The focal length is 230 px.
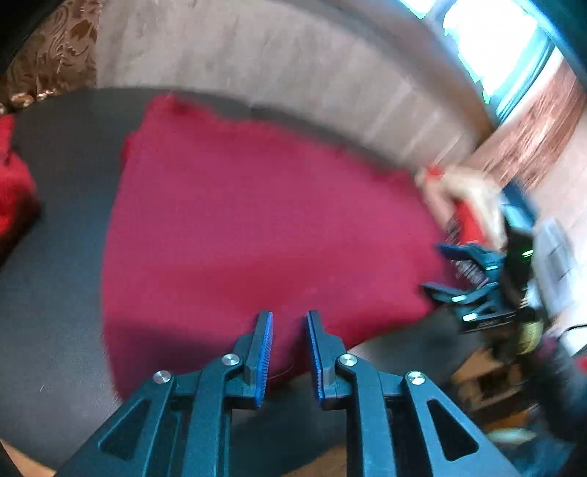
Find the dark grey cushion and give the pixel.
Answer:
(55,294)

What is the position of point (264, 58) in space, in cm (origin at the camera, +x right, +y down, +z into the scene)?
(-5.2, -42.2, 35.4)

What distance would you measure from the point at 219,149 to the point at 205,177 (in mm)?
48

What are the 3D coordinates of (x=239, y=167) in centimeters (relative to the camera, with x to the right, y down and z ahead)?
(-4.4, -7.6, 19.1)

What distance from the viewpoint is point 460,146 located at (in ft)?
2.080

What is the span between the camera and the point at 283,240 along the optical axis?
16.5 centimetres

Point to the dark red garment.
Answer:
(257, 228)

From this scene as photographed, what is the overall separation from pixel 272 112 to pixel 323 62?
0.622 ft

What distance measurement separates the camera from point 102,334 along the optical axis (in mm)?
102

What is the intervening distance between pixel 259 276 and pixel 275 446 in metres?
0.118

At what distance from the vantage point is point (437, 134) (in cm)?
58.7

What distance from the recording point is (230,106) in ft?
1.129

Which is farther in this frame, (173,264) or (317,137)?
(317,137)

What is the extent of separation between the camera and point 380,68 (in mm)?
393

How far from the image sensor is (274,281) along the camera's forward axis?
14.3 cm

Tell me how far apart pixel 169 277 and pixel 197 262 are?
1.9cm

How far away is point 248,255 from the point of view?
0.145m

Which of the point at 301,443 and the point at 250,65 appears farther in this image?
the point at 250,65

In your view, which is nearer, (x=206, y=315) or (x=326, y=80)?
(x=206, y=315)
